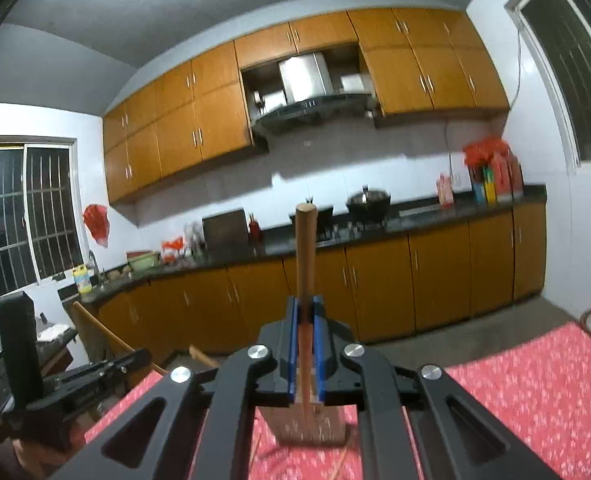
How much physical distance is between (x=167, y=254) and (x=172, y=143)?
1.012 m

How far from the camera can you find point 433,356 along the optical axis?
3.942 feet

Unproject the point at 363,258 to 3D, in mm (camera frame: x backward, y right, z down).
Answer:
(-1414, 393, 105)

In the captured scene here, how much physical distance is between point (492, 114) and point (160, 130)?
277.8 cm

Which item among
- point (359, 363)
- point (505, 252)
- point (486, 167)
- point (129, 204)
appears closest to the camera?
point (359, 363)

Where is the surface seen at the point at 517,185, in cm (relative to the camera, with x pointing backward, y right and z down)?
(-130.3, 167.5, -42.3)

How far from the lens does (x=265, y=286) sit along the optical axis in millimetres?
1554

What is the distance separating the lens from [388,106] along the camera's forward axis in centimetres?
141.3

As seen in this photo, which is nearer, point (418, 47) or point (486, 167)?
point (418, 47)

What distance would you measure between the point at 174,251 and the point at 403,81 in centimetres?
237.1

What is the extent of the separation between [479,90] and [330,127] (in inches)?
50.01

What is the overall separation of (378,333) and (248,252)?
1038 millimetres

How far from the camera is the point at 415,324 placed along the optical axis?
1435 mm

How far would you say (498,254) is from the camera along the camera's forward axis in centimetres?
123.7

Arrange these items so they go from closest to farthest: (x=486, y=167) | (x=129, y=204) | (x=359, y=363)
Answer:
(x=359, y=363) → (x=486, y=167) → (x=129, y=204)

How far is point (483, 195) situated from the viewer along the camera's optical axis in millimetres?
1513

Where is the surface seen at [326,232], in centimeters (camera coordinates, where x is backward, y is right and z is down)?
(-162.5, 20.3, -5.2)

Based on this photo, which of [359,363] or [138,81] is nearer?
[359,363]

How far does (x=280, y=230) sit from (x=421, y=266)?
114.7 centimetres

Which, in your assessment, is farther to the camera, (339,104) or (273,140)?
(273,140)

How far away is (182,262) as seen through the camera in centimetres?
188.7

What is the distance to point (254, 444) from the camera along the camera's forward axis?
34.6cm

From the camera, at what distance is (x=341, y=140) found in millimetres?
1861
